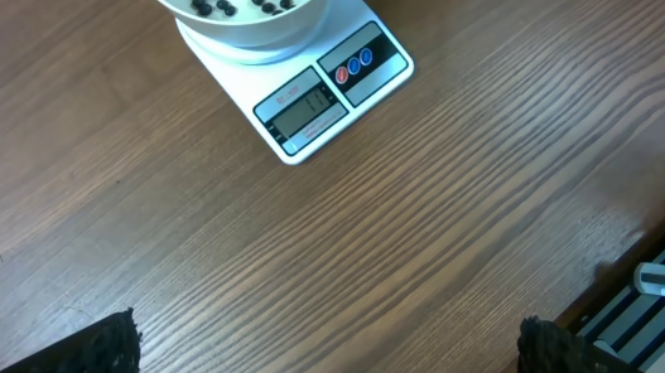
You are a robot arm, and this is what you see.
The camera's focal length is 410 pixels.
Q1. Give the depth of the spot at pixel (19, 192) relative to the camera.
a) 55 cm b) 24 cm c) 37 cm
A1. c

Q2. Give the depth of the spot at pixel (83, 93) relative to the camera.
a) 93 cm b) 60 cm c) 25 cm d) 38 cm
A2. d

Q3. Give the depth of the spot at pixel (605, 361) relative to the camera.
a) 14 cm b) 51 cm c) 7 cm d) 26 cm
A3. c

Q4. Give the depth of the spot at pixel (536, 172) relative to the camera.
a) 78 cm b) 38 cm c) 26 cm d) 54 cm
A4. b

